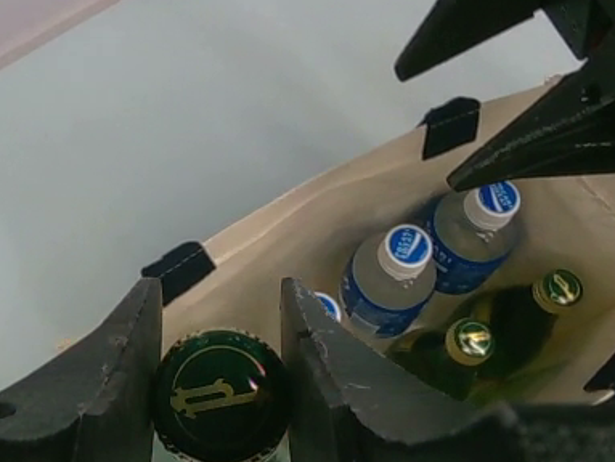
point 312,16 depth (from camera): 73.8 centimeters
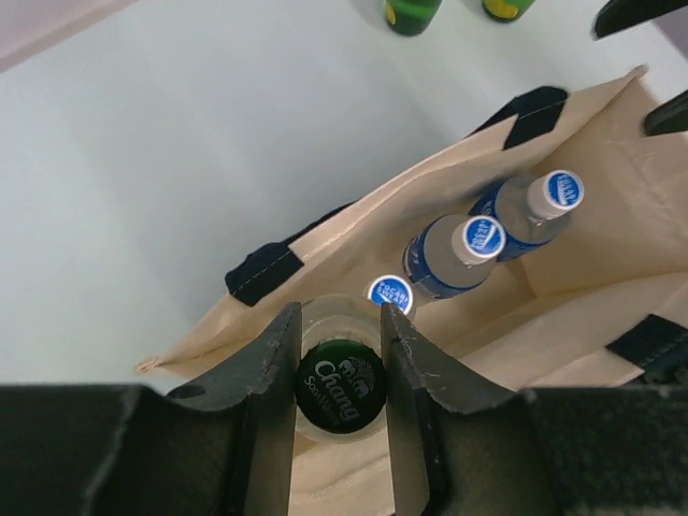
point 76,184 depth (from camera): 46.4 centimeters
